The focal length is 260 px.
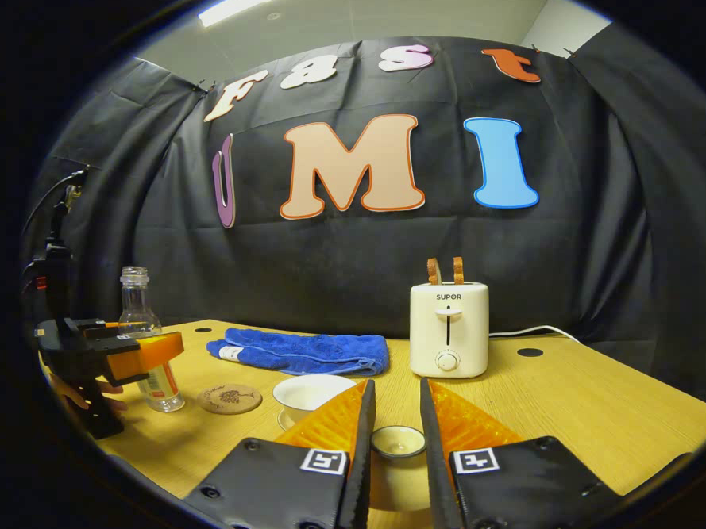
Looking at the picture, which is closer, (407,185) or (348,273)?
(407,185)

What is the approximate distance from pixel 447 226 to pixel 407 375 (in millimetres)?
395

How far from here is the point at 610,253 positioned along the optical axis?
38.5 cm

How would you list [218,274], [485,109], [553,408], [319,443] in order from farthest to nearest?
[218,274] > [485,109] > [553,408] > [319,443]

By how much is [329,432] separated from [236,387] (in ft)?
1.09

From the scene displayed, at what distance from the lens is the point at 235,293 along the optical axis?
0.77 m

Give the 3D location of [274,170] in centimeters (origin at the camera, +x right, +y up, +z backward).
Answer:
(-24.7, 31.5, -68.9)

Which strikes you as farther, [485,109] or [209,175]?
[209,175]

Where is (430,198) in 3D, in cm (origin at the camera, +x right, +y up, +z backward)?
(18.6, 18.6, -57.9)

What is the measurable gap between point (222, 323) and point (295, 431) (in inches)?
33.54

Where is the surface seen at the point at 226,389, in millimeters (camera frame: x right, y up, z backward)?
(-209, -213, -314)

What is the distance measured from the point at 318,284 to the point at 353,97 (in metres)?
0.67

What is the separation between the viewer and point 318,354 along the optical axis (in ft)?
1.48

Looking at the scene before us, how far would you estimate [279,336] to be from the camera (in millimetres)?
555

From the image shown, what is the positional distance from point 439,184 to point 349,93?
1.563 feet

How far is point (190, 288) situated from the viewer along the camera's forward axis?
0.84m

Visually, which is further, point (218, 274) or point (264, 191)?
point (218, 274)

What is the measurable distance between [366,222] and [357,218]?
0.084 ft

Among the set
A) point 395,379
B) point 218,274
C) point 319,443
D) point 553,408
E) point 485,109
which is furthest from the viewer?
point 218,274

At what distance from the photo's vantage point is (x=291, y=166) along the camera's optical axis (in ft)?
2.19

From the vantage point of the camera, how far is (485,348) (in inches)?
13.25

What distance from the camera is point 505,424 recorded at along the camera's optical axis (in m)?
0.19

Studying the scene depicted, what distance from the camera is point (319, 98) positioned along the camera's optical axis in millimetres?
670
